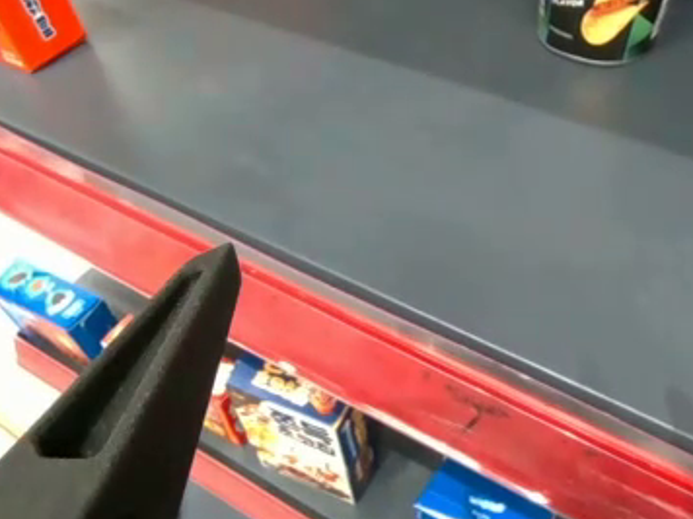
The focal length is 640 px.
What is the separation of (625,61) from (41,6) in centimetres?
29.1

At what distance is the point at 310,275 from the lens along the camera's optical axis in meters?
0.247

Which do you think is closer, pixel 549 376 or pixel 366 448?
pixel 549 376

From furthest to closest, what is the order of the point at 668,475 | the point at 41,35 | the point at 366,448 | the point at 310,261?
the point at 366,448 > the point at 41,35 > the point at 310,261 > the point at 668,475

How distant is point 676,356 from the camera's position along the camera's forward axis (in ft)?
0.714

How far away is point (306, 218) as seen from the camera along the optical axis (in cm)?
26.6

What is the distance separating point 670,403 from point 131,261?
224mm

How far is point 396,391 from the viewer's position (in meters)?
0.238

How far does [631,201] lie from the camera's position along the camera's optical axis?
10.47 inches

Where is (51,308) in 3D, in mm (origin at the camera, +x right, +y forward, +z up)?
(-249, 598, -43)

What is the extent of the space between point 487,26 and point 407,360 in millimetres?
210

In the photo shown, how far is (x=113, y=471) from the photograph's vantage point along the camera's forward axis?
7.9 centimetres

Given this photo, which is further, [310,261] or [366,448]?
[366,448]

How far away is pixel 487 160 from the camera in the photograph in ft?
0.923

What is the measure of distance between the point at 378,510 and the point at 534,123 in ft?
1.192

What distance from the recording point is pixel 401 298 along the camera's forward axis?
240 millimetres

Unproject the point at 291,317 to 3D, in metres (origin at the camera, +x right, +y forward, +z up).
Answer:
(-0.020, 0.252, -0.023)

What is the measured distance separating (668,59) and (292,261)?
230 mm

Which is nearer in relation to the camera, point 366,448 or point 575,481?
point 575,481

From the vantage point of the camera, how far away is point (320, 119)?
0.304 metres

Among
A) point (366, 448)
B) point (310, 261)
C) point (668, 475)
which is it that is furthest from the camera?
point (366, 448)

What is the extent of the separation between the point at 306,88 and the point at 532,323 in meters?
0.163

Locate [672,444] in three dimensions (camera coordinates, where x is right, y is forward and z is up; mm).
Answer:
(108, 197, -61)
